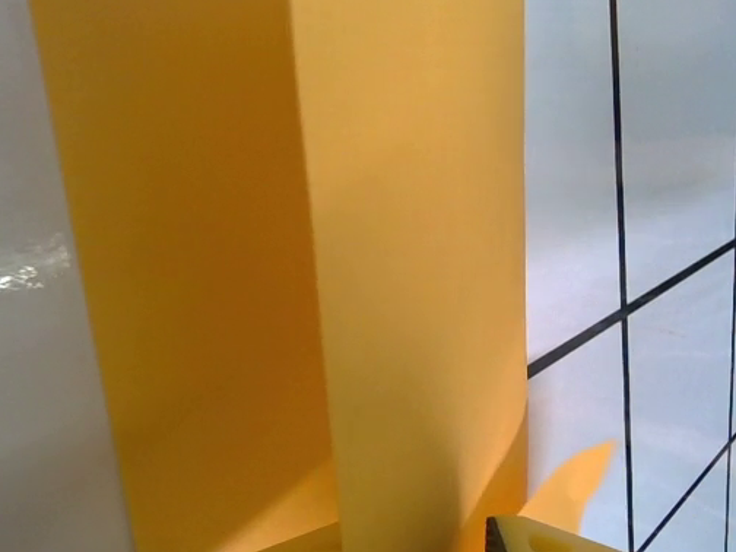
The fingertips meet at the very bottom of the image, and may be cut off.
Input: To aim at the sheet seen at <262, 269>, must I shift up or down in what my camera sees?
Output: Nudge it up.
Input: What is the remaining forward travel for the fingers to reach the sheet seen at <262, 269>, in mm? No need to be exact.
Output: 22 millimeters or so.
Input: need to line the fingers up with the sheet seen at <262, 269>, which way, left or right?
Output: My answer: left.
